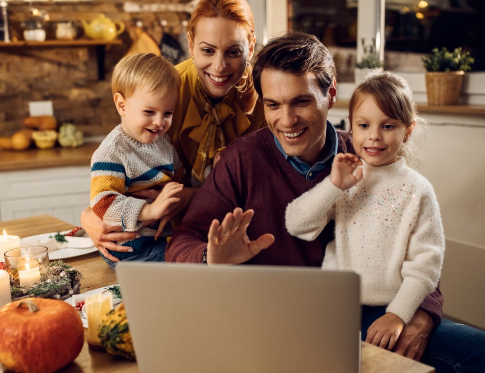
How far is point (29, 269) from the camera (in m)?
1.307
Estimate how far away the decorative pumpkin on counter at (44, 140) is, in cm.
366.6
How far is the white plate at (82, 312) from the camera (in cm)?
127.6
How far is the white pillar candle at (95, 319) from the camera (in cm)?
105.4
